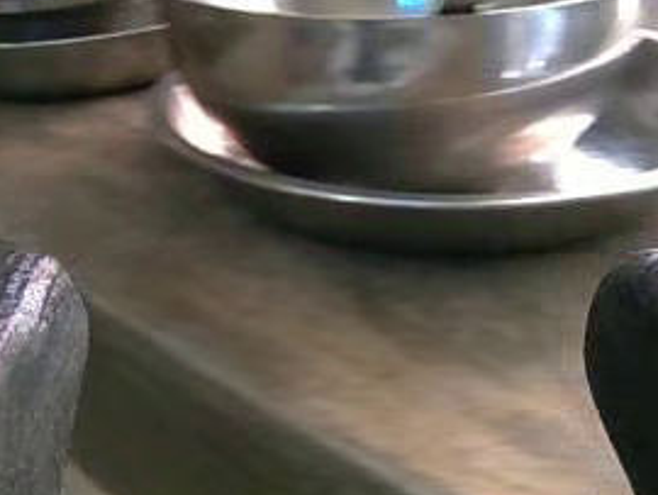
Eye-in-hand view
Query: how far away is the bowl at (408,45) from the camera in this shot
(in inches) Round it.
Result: 10
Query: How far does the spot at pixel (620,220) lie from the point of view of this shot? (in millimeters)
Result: 264
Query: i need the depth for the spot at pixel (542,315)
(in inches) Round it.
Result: 10
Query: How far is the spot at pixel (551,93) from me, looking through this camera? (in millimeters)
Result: 268
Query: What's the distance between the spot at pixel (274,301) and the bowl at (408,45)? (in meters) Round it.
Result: 0.07
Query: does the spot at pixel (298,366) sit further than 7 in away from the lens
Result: yes
